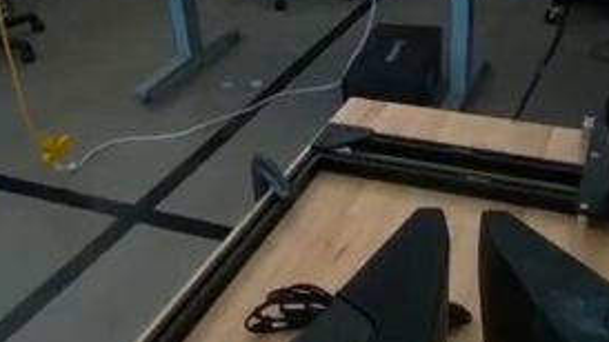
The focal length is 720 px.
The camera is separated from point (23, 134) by 2.9 m.
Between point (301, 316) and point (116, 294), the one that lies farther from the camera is point (116, 294).
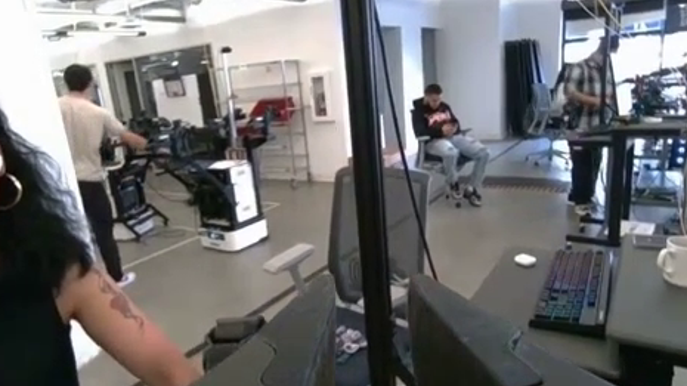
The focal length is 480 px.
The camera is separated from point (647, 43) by 4.5 m.
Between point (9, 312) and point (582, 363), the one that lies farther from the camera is point (582, 363).
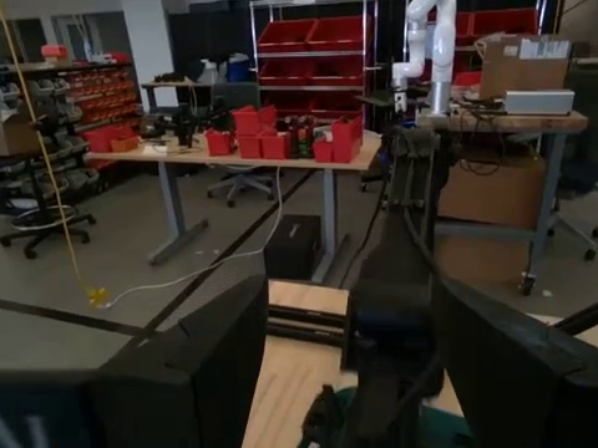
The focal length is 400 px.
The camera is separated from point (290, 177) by 4.7 m.
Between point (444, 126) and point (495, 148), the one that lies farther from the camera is point (495, 148).
